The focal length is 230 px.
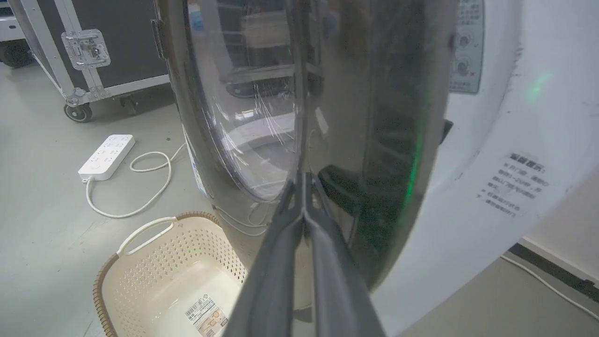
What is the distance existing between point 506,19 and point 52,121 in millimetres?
1522

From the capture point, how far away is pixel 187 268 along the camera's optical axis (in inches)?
21.52

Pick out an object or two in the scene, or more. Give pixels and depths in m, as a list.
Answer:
- black wheeled case [84, 56]: 0.792 m

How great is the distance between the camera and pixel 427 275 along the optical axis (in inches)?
9.76

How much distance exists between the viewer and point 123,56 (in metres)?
0.887

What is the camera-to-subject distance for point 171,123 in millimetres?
1061

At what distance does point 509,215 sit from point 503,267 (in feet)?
2.245

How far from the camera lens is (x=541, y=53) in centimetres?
12.4

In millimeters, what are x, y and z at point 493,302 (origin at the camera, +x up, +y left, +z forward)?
(-344, -498, 557)

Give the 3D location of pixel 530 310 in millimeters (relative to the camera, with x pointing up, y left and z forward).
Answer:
(-366, -593, 543)

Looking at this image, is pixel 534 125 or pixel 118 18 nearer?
pixel 534 125

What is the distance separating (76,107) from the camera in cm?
94.6

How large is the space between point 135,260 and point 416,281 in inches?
19.60

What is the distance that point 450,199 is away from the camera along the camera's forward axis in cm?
19.7

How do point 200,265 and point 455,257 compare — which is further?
point 200,265

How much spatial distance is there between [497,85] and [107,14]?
1148mm

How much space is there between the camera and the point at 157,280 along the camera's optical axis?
1.638 feet

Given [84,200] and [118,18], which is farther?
[118,18]
